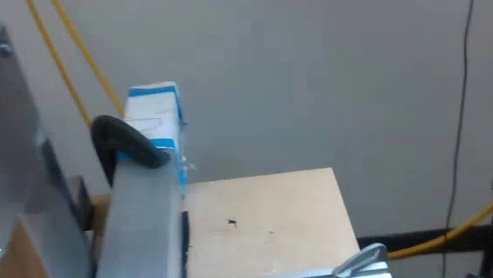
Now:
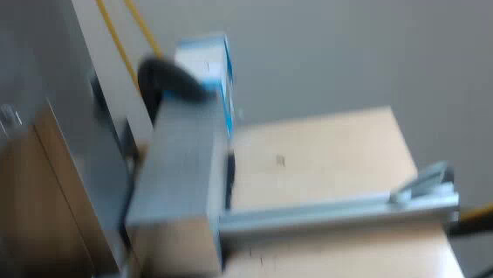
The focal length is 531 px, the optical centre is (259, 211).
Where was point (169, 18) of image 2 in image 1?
[117, 51]
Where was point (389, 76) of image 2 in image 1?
[329, 111]
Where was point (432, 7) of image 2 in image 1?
[369, 50]
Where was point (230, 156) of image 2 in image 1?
[184, 216]
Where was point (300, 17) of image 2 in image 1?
[246, 55]
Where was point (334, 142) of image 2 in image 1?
[282, 203]
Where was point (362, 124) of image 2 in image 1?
[307, 185]
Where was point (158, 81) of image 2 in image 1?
[112, 141]
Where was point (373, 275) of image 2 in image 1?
out of view
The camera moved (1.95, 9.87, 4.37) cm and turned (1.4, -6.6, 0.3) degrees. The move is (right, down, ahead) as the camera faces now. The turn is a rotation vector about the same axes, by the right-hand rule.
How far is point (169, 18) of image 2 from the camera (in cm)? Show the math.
In image 1: (117, 51)
Lens distortion: small
Corrected for the turn = (117, 51) rotated by (-1.4, 6.6, -0.3) degrees = (181, 69)
Shift in y = 69 - 18 = 51 px
Pixels from centre = 69 - 211 = -142 px
Depth = (focal length * move down - pixels from centre * move ahead) / shift = (531 * 9.87 - (-142) * 4.37) / 51 = (5240.97 - (-620.54)) / 51 = 5861.51 / 51 = 114.9 cm
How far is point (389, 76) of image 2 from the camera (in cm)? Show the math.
In image 1: (329, 111)
Lens distortion: small
Corrected for the turn = (329, 111) rotated by (-1.4, 6.6, -0.3) degrees = (392, 122)
Shift in y = 122 - 76 = 46 px
Pixels from centre = 122 - 211 = -89 px
Depth = (focal length * move down - pixels from centre * move ahead) / shift = (531 * 9.87 - (-89) * 4.37) / 46 = (5240.97 - (-388.93)) / 46 = 5629.9 / 46 = 122.4 cm
